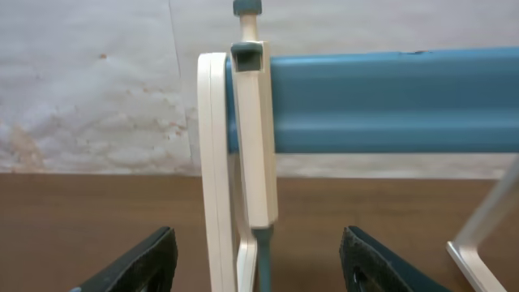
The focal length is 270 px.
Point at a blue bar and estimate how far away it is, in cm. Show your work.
Position in the image: (420, 101)
Edges: (394, 52), (395, 151)
Apparent span = sqrt((395 - 394)^2 + (151 - 52)^2) = 99 px
Physical span ≈ 6.8 cm
Distance from the camera = focal length * physical span / apparent span = 270 * 6.8 / 99 = 18.5 cm
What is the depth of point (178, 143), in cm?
53.8
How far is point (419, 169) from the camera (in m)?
0.50
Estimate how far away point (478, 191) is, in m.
0.46
